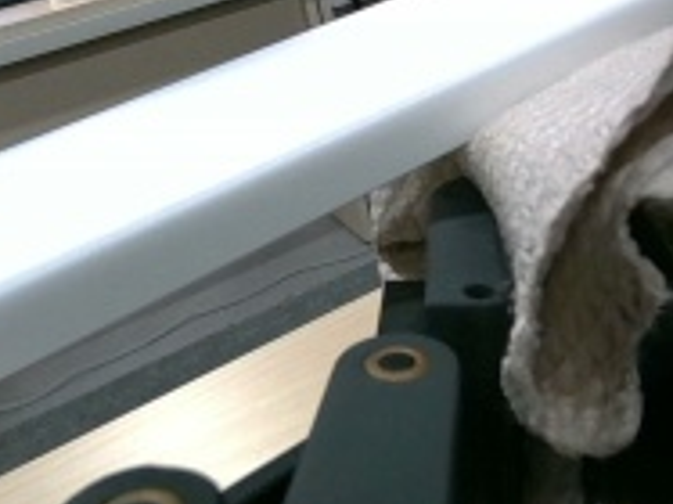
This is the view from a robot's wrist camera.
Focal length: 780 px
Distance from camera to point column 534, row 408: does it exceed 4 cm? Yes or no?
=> Yes.
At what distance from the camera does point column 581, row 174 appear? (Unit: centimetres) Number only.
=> 6.7
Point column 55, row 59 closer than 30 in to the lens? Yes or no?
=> No.
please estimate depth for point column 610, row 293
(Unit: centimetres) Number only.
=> 7.1
